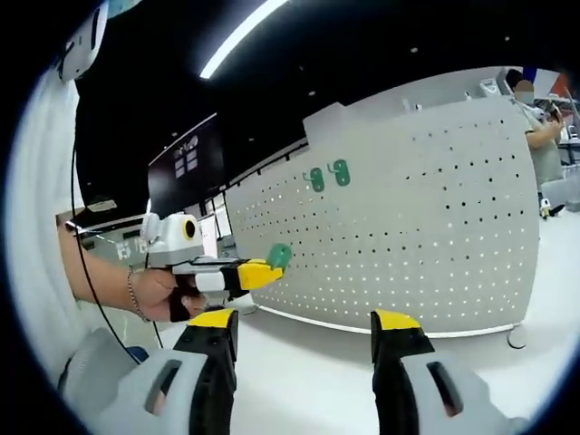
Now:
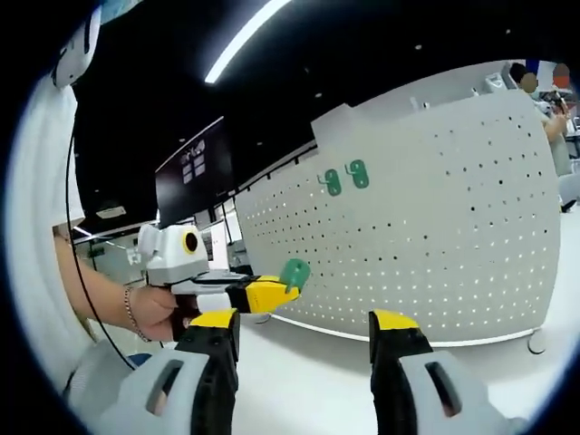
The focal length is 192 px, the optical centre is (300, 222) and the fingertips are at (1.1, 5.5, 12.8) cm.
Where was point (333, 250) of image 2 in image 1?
[316, 243]
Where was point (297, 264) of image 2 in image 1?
[282, 248]
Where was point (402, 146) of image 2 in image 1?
[383, 147]
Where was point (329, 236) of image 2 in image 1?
[313, 229]
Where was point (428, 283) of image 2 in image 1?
[404, 275]
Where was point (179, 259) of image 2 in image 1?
[180, 244]
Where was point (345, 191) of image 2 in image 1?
[328, 188]
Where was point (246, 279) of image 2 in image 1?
[238, 261]
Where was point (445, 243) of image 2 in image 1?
[421, 238]
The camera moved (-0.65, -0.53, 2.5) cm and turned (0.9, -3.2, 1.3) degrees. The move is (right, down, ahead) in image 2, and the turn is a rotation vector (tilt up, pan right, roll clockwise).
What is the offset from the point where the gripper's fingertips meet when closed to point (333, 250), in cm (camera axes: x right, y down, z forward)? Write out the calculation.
In image 1: (316, 243)
Lens distortion: small
Corrected for the turn = (316, 243) rotated by (-0.9, 3.2, -1.3) degrees = (327, 246)
Parallax in x = 327 - 333 = -6 px, too small to triangulate
Depth ~ 34.1 cm
Right of the camera ~ 5.8 cm
Down from the camera ~ 5.2 cm
From the fingertips = (right, down, depth) - fingertips = (5.8, 5.2, 34.1) - (1.1, 5.5, 12.8) = (4.7, -0.3, 21.3) cm
If I closed now, would that point be between the fingertips? no
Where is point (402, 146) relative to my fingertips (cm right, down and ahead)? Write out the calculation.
In image 1: (383, 147)
Lens distortion: too large to triangulate
Depth ~ 22.4 cm
Right of the camera ~ 14.1 cm
Down from the camera ~ -10.5 cm
From the fingertips = (right, down, depth) - fingertips = (14.1, -10.5, 22.4) - (1.1, 5.5, 12.8) = (13.0, -16.0, 9.6) cm
If I closed now, would that point be between the fingertips? no
